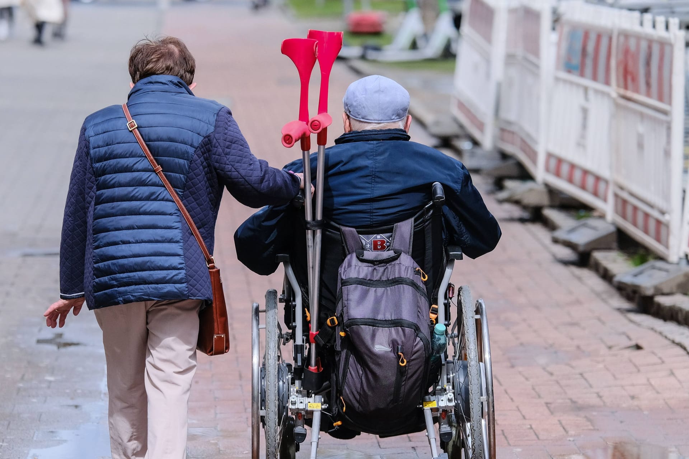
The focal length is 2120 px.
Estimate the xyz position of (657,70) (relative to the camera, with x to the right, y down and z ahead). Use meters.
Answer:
(2.04, -1.04, 13.82)

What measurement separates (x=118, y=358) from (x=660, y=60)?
23.5ft

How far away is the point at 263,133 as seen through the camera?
2650 cm

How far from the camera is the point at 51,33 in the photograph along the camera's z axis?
169 feet

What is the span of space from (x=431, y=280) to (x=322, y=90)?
32.9 inches

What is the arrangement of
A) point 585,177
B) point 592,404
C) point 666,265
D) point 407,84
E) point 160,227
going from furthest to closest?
point 407,84 → point 585,177 → point 666,265 → point 592,404 → point 160,227

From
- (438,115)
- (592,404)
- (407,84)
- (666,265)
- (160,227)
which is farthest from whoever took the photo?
(407,84)

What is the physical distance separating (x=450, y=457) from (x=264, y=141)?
55.5 feet

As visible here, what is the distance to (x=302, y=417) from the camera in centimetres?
745

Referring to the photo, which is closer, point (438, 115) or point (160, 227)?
point (160, 227)

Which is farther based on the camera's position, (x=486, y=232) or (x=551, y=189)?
(x=551, y=189)

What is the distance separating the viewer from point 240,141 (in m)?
7.11

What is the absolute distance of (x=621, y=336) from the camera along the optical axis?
12.6m

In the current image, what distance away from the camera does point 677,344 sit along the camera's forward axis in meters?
11.8

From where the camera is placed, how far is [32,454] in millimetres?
9125

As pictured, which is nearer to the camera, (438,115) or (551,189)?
(551,189)

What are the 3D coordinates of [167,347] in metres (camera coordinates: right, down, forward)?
(-0.60, 0.40, 7.16)

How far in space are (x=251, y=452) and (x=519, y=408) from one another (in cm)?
297

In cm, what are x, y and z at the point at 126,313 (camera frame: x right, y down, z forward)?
(-74, 28, 715)

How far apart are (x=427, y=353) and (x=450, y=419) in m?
0.74

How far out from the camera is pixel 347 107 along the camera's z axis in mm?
7598

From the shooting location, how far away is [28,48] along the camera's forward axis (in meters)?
46.2

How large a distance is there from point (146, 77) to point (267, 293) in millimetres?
984
